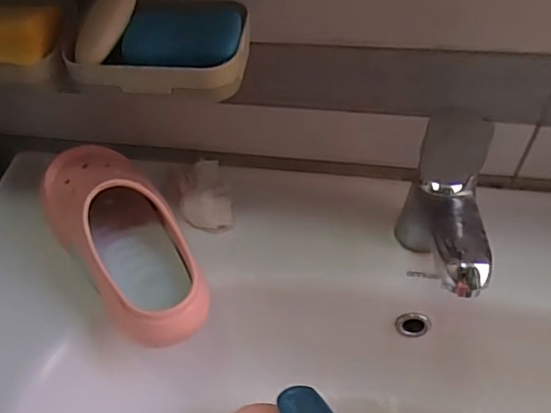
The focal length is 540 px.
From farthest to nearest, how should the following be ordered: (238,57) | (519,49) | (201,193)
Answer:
(201,193) → (519,49) → (238,57)

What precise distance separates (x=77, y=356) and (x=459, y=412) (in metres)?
0.346

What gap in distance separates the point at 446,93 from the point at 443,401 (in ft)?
0.912

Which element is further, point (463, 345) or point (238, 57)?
point (463, 345)

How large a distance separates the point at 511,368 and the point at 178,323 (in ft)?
0.995

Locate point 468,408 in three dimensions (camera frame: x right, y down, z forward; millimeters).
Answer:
(175, 186, 509)

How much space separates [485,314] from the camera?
0.511 metres

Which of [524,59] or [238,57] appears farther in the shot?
[524,59]

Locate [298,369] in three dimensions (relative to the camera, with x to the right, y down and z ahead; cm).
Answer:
(2.1, 15.7, 51.8)

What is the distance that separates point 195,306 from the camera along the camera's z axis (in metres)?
0.406

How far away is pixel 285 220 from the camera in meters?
0.529

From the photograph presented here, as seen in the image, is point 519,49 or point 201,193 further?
point 201,193

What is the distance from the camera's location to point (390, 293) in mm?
534

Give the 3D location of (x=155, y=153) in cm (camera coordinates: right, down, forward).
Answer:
(-11.7, -5.1, 52.3)

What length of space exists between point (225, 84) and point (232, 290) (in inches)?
7.90

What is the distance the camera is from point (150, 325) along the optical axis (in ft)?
1.279

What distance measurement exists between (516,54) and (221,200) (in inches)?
10.38

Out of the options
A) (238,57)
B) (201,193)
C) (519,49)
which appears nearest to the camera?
(238,57)

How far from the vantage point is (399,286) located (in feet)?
1.752

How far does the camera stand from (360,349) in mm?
529

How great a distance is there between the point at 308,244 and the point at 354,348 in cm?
11.0

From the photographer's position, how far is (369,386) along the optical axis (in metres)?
0.525

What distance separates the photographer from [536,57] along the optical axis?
448mm
